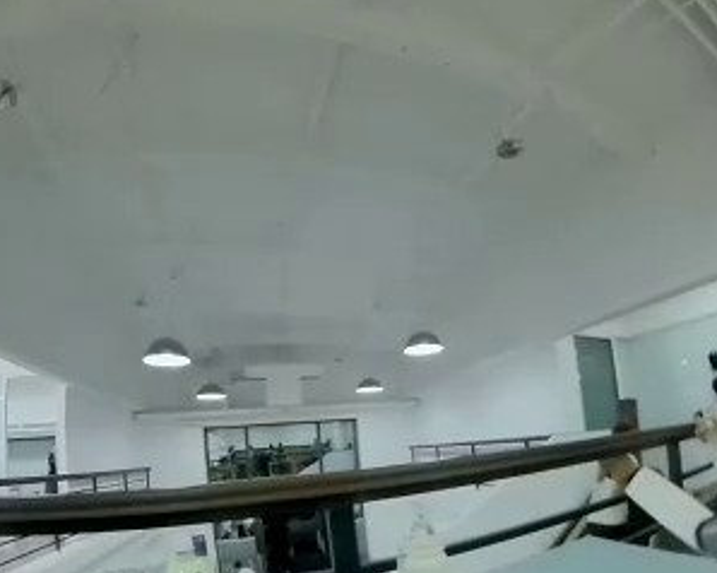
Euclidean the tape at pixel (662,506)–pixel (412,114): 3.50m.
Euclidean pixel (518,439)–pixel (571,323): 2.07m.
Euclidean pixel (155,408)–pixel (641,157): 8.33m.
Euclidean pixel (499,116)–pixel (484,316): 3.13m.
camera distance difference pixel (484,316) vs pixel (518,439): 0.81m.
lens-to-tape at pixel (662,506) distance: 0.14m.
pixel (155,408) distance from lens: 6.64m.
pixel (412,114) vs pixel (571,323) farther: Pixel (571,323).
